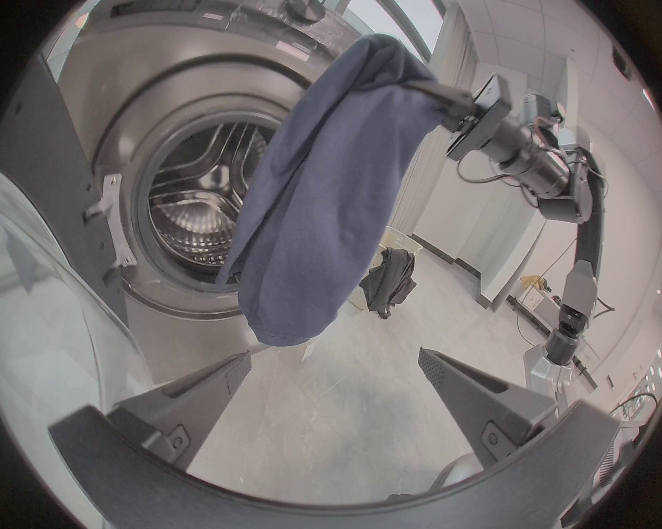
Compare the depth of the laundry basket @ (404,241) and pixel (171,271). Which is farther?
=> laundry basket @ (404,241)
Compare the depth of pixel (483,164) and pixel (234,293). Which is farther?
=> pixel (483,164)
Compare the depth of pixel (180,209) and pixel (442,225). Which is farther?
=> pixel (442,225)
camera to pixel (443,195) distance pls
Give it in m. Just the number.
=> 1.97
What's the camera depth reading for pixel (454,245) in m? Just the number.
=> 2.03
